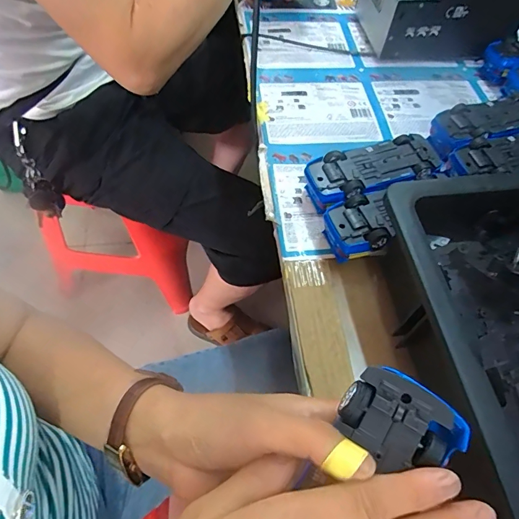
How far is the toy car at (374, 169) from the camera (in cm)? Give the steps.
Endpoints: (306, 190), (432, 147)
Actual span ≈ 13.2 cm
Apparent span = sqrt((432 - 306)^2 + (190 - 147)^2) = 133 px
Focal length ≈ 400 px
Distance = focal length * actual span / apparent span = 400 * 13.2 / 133 = 39.7 cm
